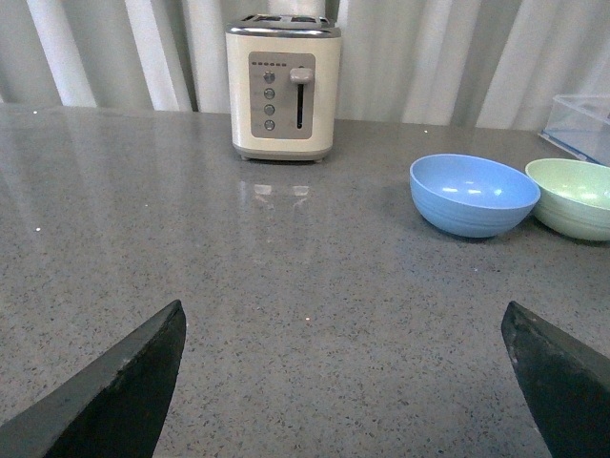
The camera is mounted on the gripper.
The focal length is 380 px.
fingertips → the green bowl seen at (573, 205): 0.38 m
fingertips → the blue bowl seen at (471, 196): 0.41 m
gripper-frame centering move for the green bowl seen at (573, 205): right 0.26 m, down 0.09 m
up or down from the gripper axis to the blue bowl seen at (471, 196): down
